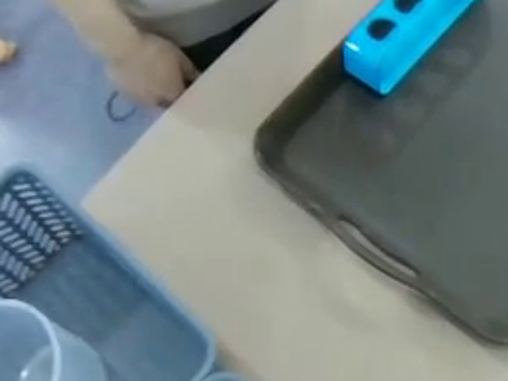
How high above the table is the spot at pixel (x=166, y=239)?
Approximately 0.0cm.

